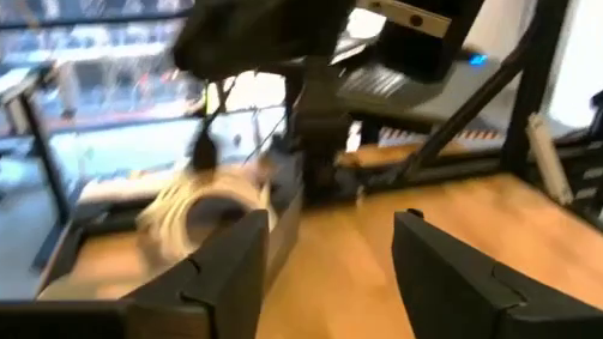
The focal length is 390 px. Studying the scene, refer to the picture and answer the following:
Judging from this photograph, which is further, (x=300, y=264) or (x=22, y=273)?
(x=22, y=273)

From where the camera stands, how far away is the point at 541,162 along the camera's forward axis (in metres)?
0.650

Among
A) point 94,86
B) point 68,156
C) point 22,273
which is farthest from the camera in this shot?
point 94,86

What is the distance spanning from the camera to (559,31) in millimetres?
589

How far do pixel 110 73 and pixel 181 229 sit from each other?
2.998 meters

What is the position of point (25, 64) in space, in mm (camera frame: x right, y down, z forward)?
(-1337, -511, 1819)

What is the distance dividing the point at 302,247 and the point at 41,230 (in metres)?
2.016

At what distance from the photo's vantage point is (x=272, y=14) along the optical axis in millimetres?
159

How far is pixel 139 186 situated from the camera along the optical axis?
645mm

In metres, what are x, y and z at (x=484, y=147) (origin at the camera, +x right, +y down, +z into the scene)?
(0.351, -0.042, 0.749)

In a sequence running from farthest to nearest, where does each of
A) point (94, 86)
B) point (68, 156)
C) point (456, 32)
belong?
1. point (94, 86)
2. point (68, 156)
3. point (456, 32)

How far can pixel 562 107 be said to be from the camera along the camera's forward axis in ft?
10.418

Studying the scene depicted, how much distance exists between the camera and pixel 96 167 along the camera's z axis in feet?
7.854

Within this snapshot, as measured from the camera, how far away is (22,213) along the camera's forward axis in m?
2.133

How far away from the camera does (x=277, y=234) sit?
1.560ft

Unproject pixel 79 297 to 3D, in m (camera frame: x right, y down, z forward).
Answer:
(-0.213, 0.123, 0.368)

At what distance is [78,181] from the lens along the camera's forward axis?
2.249m

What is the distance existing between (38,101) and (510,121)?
6.267ft

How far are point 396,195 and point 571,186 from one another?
375mm

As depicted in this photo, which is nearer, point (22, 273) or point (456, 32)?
point (456, 32)

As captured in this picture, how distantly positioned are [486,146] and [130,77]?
9.658 ft

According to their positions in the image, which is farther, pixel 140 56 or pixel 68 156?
pixel 140 56

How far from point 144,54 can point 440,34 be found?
10.559 feet
